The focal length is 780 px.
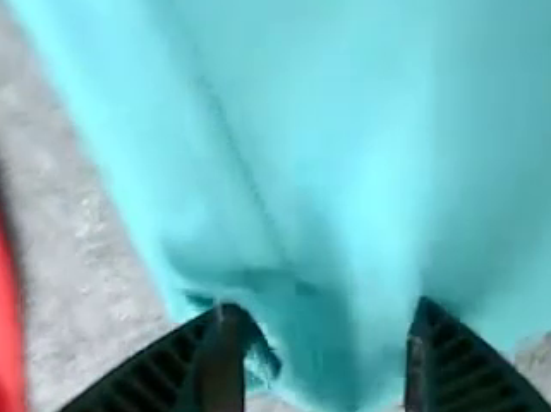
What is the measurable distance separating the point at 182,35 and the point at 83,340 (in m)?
0.07

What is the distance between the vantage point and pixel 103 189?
0.460 ft

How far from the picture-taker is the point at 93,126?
4.90 inches

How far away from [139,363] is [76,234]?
42 mm

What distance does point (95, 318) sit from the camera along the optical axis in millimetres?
155

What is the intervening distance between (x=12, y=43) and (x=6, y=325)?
0.164 ft

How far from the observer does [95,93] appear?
0.399 ft

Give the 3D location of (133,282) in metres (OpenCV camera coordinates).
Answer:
(-0.028, 0.015, 0.151)

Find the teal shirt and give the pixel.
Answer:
(433, 59)

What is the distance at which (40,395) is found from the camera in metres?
0.16

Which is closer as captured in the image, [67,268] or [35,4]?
[35,4]

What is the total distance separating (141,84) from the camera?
121 millimetres

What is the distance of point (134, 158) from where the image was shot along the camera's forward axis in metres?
0.13

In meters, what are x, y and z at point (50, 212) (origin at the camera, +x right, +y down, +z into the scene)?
(-0.041, 0.001, 0.141)

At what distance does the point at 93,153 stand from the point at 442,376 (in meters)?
0.07

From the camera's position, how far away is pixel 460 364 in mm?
110
